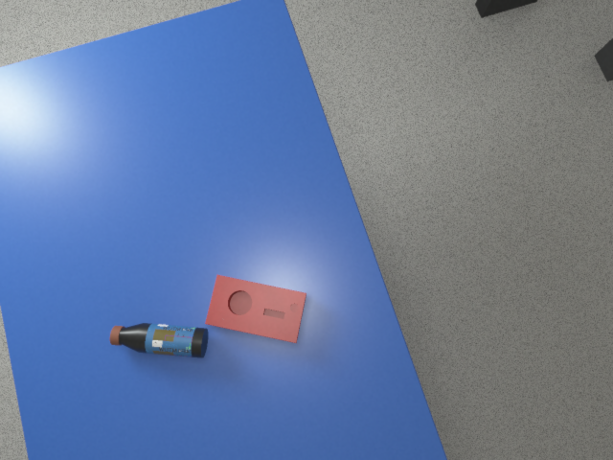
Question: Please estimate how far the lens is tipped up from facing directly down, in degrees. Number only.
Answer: 12

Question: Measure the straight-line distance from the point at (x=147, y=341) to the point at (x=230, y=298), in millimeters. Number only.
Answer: 140

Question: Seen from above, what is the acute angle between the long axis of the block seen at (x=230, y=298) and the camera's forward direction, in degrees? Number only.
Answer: 78

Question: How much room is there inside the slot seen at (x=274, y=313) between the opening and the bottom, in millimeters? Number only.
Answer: 13

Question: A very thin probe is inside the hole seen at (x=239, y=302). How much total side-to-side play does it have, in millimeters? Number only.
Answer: 39

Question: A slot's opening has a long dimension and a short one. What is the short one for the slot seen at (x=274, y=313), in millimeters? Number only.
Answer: 11

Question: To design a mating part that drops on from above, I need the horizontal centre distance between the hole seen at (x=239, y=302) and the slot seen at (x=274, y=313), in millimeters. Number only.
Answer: 57

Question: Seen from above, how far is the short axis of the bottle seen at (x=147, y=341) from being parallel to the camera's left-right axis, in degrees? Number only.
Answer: 85

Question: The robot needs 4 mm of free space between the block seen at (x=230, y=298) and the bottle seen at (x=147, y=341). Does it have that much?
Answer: yes

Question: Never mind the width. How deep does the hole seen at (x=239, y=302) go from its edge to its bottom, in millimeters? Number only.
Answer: 22

